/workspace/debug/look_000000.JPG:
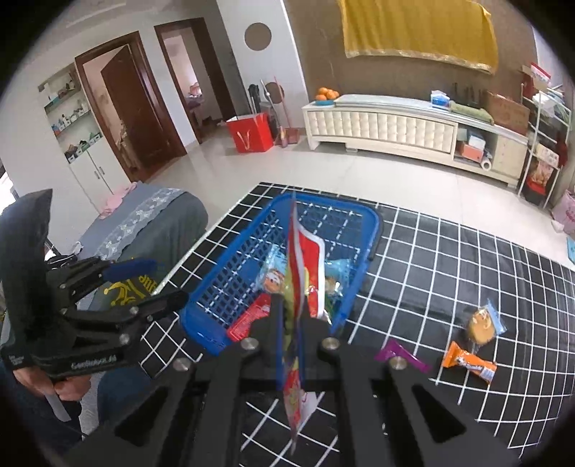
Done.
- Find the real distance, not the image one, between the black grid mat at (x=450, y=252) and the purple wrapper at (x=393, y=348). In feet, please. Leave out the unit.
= 0.7
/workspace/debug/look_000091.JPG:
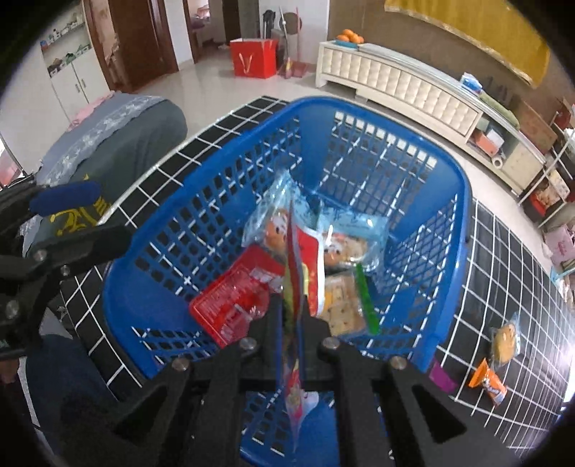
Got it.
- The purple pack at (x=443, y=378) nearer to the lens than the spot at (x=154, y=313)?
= no
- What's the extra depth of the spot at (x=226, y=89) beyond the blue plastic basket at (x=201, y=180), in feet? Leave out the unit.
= 4.1
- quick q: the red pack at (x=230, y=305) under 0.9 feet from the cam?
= yes
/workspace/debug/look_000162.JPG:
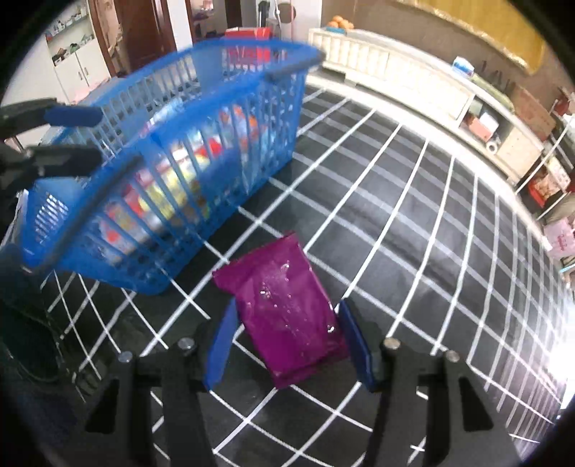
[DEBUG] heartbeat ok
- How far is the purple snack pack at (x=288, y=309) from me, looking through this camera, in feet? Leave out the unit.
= 0.4
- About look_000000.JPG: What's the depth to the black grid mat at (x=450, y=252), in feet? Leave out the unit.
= 1.1
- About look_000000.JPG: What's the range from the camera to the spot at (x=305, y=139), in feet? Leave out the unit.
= 6.3
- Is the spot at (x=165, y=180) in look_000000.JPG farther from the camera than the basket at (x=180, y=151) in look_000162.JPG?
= yes
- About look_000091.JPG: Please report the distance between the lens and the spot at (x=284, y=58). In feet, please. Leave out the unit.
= 4.6
